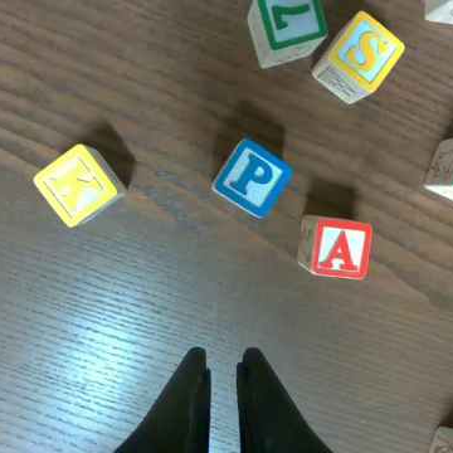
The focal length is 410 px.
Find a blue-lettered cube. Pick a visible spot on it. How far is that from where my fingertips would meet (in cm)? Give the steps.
Where the fingertips would meet: at (216, 372), depth: about 9.5 cm
Blue-lettered cube: at (256, 175), depth: about 20.3 cm
Forward = object depth - fingertip depth = 20.3 - 9.5 = 10.8 cm
Right of the fingertips: about 1.8 cm
Down from the fingertips: about -5.9 cm
Straight-line distance = sqrt(forward^2 + right^2 + down^2) = sqrt(10.8^2 + 1.8^2 + (-5.9)^2) = 12.4 cm
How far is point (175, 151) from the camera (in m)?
0.23
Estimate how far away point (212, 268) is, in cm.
23.7
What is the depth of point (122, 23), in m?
0.22
